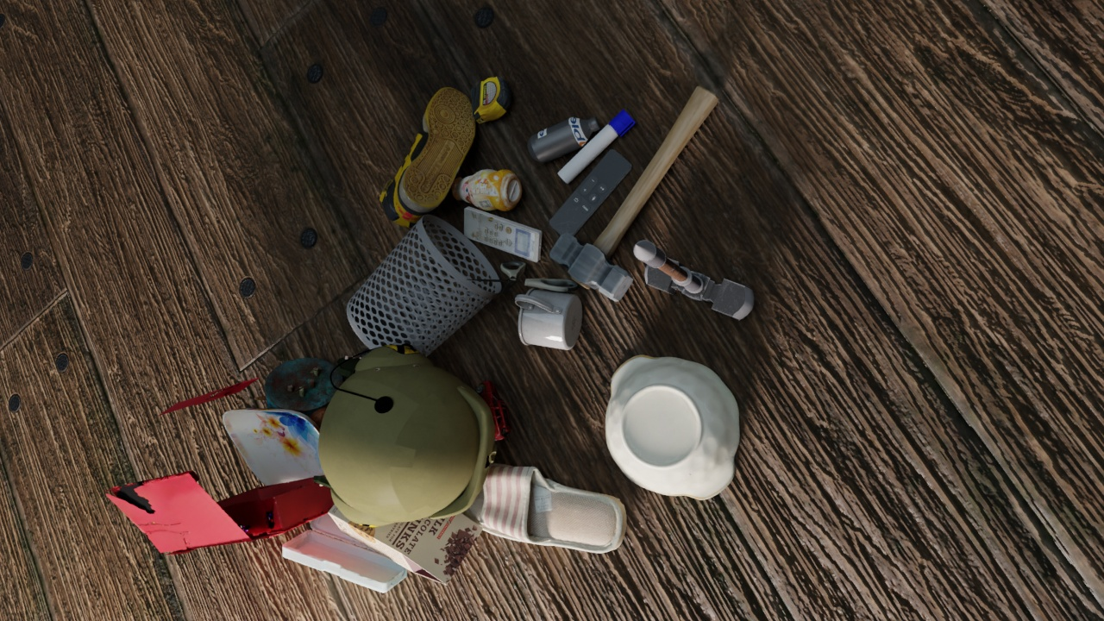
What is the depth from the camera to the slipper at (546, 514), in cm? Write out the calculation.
Edge pixels: (481, 490), (623, 537)
Physical size across the view: about 21.3 cm
Apparent size = sqrt((623 - 481)^2 + (537 - 490)^2) = 150 px
Focal length: about 790 px
Distance from the camera = focal length * physical size / apparent size = 790 * 21.3 / 150 = 112.2 cm
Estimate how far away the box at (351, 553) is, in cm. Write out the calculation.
Edge pixels: (296, 535), (407, 576)
Physical size across the view: about 18.3 cm
Apparent size = sqrt((407 - 296)^2 + (576 - 535)^2) = 118 px
Distance from the camera = focal length * physical size / apparent size = 790 * 18.3 / 118 = 122.5 cm
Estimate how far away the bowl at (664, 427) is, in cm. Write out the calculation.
Edge pixels: (672, 356), (672, 496)
Physical size across the view: about 18.8 cm
Apparent size = 496 - 356 = 140 px
Distance from the camera = focal length * physical size / apparent size = 790 * 18.8 / 140 = 106.1 cm
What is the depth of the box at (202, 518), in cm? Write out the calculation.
Edge pixels: (131, 522), (327, 487)
Physical size across the view: about 28.0 cm
Apparent size = sqrt((327 - 131)^2 + (522 - 487)^2) = 199 px
Distance from the camera = focal length * physical size / apparent size = 790 * 28.0 / 199 = 111.2 cm
